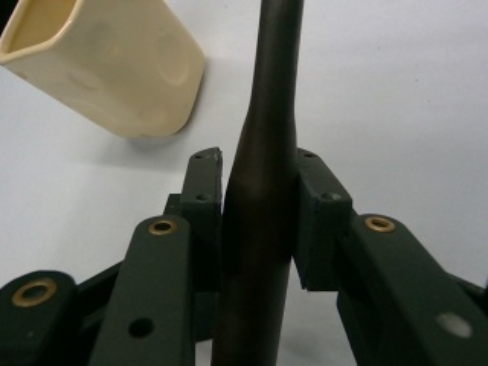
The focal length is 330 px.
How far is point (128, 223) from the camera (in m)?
0.251
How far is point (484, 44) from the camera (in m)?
0.171
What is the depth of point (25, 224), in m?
0.319
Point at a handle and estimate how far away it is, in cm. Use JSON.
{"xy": [264, 189], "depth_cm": 8.6}
